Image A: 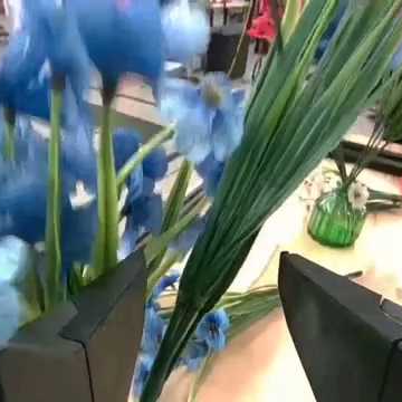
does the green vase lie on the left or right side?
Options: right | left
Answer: right
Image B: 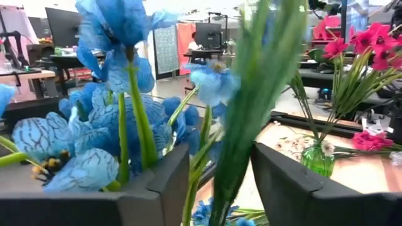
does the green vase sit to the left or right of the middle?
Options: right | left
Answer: right
